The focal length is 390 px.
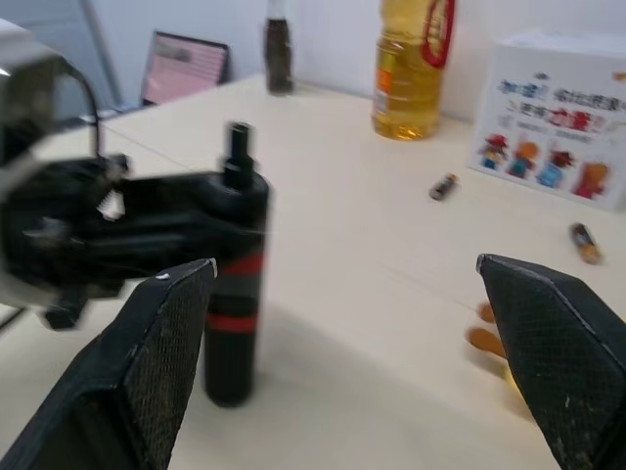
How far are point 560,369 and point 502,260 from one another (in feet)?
0.10

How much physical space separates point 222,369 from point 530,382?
186mm

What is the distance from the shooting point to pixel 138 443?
60 millimetres

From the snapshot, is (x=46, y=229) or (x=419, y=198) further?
(x=419, y=198)

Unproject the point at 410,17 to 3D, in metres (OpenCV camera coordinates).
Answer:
(0.135, -0.284, 0.499)

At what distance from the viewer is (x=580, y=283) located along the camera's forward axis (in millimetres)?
73

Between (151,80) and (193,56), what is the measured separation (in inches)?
7.47

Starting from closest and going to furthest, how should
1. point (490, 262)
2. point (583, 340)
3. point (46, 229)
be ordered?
point (583, 340) < point (490, 262) < point (46, 229)

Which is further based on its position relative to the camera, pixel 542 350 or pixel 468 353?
pixel 468 353

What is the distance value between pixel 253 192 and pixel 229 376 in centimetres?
11.9

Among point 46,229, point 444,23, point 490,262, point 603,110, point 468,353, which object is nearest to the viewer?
point 490,262

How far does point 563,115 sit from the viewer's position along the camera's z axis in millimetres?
407

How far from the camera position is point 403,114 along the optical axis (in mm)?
547

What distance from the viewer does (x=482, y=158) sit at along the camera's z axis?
48.1 cm

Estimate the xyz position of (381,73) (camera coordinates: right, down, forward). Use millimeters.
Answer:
(105, -227, 543)

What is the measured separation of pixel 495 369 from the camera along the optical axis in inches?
10.21

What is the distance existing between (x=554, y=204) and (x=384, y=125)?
0.25 meters

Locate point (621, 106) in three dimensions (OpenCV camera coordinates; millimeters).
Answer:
(309, -125, 372)

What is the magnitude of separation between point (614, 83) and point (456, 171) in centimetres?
17.6

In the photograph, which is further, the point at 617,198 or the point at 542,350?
the point at 617,198

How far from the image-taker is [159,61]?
1038mm

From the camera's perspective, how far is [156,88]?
1055 millimetres

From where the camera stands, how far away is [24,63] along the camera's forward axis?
0.15m
